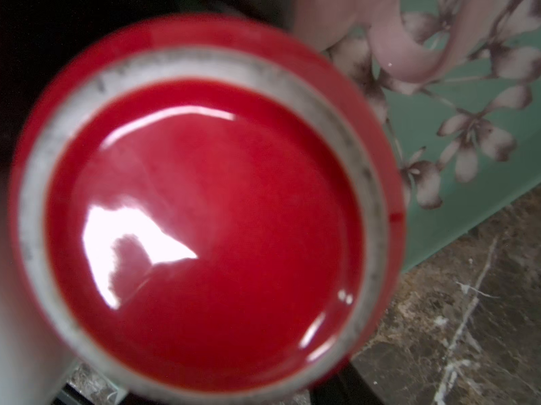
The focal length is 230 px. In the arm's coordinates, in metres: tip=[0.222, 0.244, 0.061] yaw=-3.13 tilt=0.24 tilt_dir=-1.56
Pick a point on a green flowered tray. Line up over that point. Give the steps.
Green flowered tray: at (481, 130)
Going straight down, the gripper lands at: (250, 268)
Error right in the picture ≈ 0.122 m
Error up in the picture ≈ 0.079 m
Picture right, in the arm's axes = (cos(yaw), sin(yaw)) = (cos(-3.13), sin(-3.13)) = (-1.000, -0.012)
Picture up, in the arm's axes = (-sin(yaw), cos(yaw)) = (0.012, -1.000)
Move = error right × picture right + error up × picture up = 0.122 × (-1.000, -0.012) + 0.079 × (0.012, -1.000) = (-0.121, -0.080) m
Goal = tip + move = (0.222, 0.244) + (-0.121, -0.080) = (0.101, 0.164) m
Length of the move = √((-0.121)² + (-0.080)²) = 0.145 m
Lined up before moving (within 0.02 m)? 0.145 ≥ 0.02, so no
